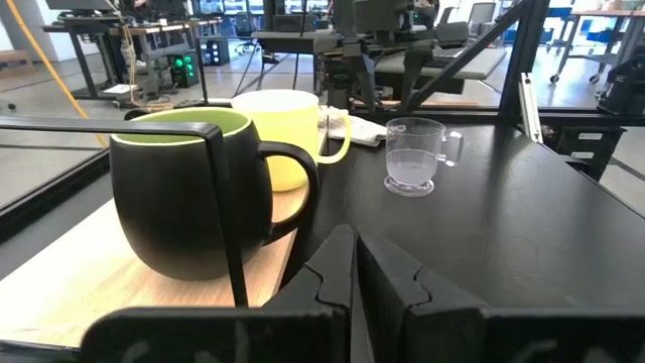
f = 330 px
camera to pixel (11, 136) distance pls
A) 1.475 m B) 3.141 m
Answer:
B) 3.141 m
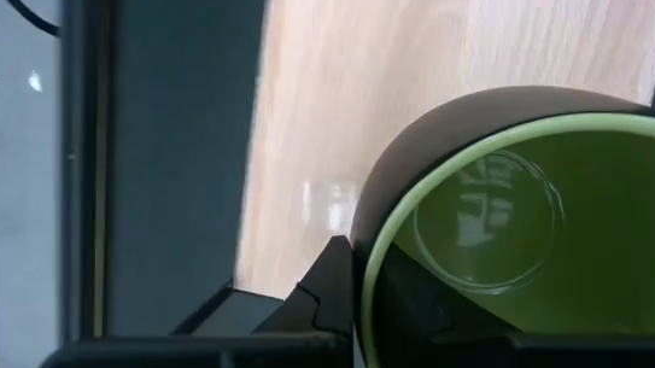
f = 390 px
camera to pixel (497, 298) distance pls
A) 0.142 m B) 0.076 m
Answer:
A) 0.142 m
